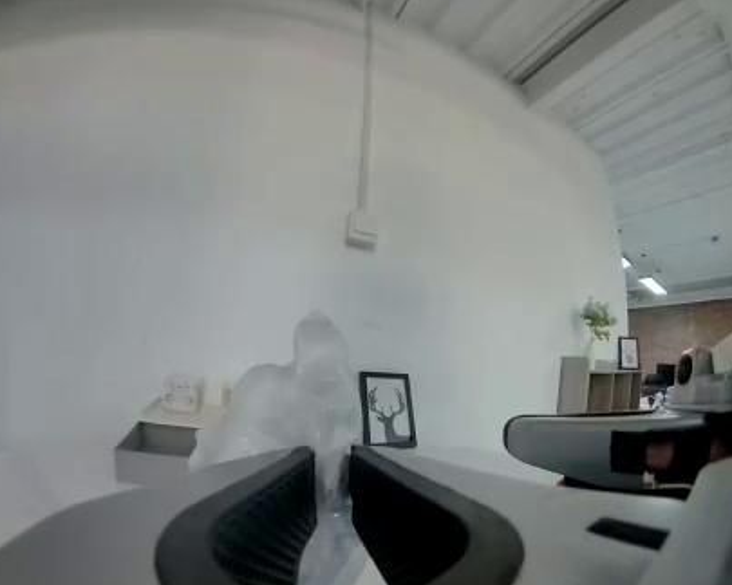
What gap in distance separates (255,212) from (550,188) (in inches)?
55.88

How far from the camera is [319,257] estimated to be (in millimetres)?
717

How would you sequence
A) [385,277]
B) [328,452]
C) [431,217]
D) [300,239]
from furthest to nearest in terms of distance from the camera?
[431,217] > [385,277] > [300,239] > [328,452]

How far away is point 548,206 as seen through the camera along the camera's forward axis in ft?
4.02

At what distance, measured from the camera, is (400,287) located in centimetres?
80.1

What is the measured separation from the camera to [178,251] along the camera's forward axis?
575mm

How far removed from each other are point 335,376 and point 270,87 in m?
0.98

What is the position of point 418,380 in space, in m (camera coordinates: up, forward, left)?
(-0.256, 0.778, -0.158)

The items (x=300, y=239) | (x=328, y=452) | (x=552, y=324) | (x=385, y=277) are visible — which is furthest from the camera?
(x=552, y=324)

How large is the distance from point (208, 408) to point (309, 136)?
806mm

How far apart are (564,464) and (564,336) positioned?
1.30 meters

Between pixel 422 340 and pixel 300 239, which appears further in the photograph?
pixel 422 340

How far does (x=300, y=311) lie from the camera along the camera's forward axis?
26.58 inches

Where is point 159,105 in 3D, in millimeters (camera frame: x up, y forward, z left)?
(576, 597, 587)

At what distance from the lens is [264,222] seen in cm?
67.3

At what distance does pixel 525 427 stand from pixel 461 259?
0.84 m

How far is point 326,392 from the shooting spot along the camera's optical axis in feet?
0.41

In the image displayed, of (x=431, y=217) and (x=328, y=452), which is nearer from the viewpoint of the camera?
(x=328, y=452)

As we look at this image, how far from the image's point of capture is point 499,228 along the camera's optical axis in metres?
1.03

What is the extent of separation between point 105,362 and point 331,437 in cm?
69.8

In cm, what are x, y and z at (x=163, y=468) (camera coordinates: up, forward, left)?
(-26.0, 29.0, 29.5)

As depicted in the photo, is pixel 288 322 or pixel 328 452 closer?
pixel 328 452

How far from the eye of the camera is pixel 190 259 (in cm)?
58.5
